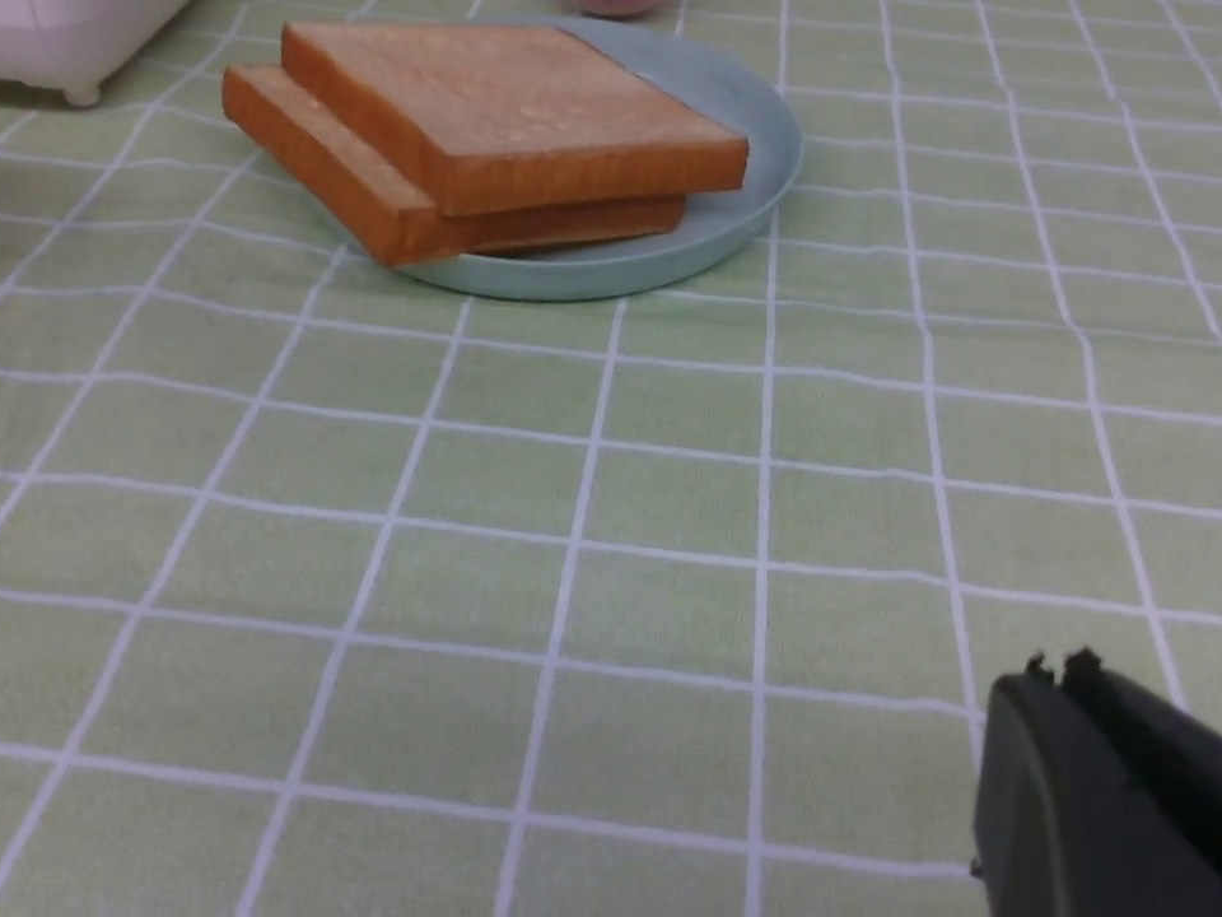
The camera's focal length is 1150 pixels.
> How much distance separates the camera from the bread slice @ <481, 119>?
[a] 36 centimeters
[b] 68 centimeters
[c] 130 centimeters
[a] 36 centimeters
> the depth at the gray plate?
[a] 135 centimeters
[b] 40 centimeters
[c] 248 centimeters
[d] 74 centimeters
[b] 40 centimeters
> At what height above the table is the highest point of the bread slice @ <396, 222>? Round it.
4 centimeters
